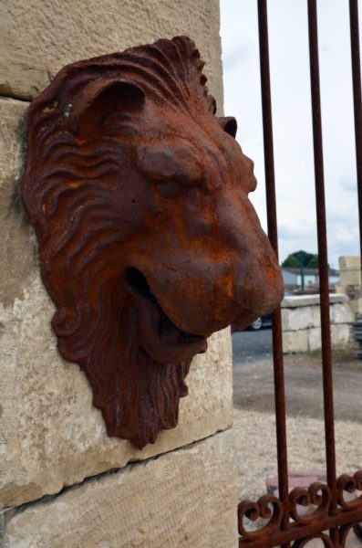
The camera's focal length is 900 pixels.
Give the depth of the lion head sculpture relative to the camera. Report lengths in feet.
Roughly 4.7 ft from the viewpoint.

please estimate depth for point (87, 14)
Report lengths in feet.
The camera is 4.9 ft from point (87, 14).

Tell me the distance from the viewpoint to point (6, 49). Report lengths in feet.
Depth: 4.5 ft.

